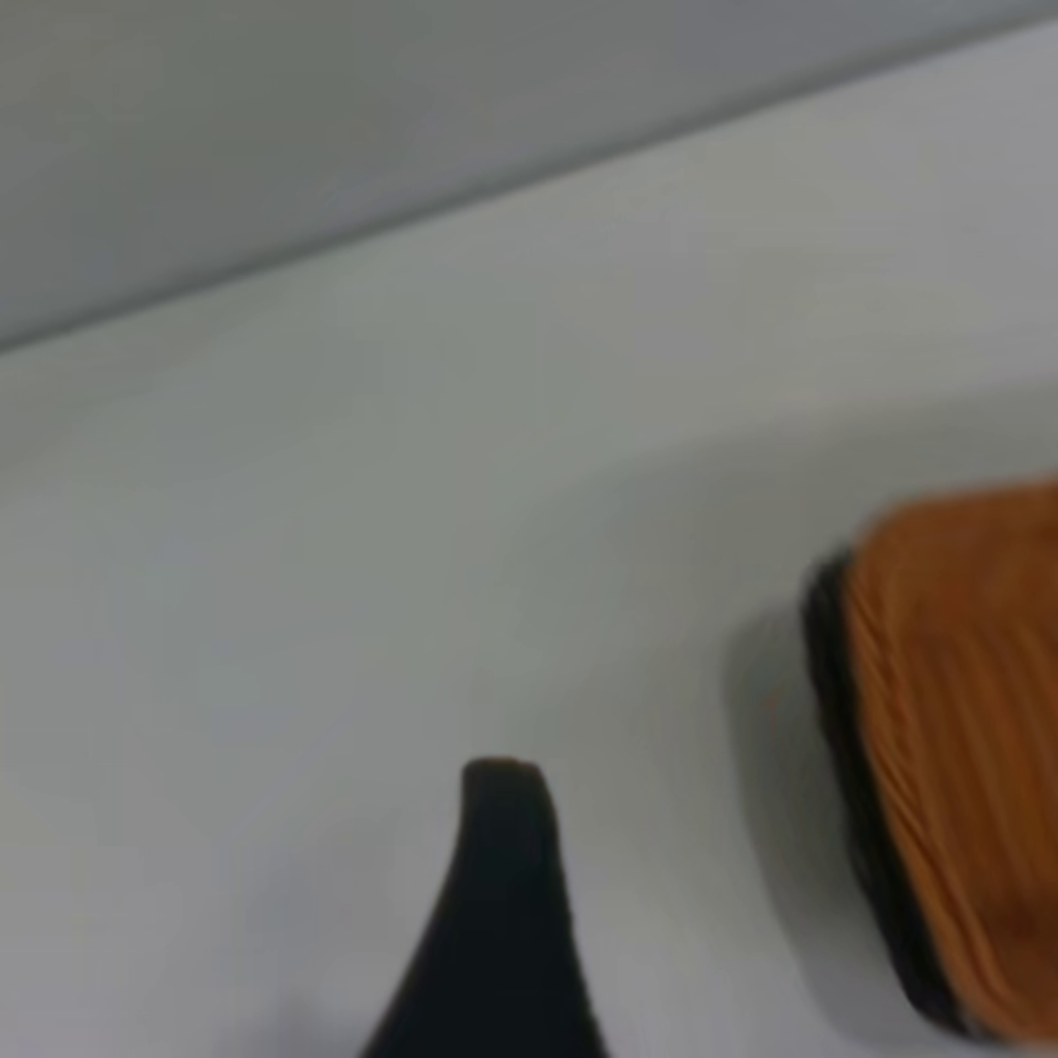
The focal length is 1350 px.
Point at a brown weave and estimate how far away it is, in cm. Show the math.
Position in the image: (953, 583)
Edge pixels: (952, 499), (952, 986)
Size in the image = 986 − 499 = 487 px
True size ≈ 18.3 cm
Depth = focal length × true size ÷ size in the image = 1350 × 18.3 ÷ 487 = 50.7 cm
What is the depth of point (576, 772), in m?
0.623
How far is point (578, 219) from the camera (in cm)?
72.8
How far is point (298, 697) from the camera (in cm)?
64.4
